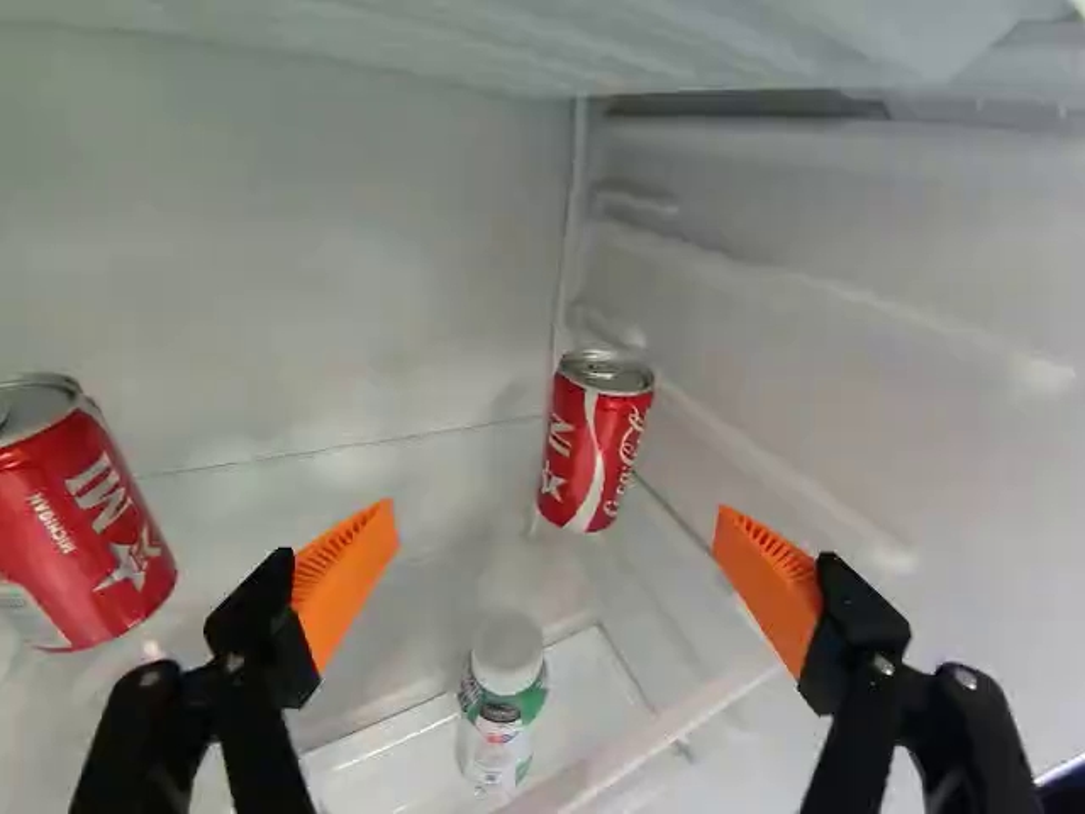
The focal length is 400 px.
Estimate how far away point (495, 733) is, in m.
0.217
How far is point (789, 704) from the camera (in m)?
0.223
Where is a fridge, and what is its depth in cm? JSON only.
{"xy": [314, 236], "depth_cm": 23.5}
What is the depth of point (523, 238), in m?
0.294
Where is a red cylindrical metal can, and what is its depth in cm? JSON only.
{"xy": [604, 389], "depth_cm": 20.5}
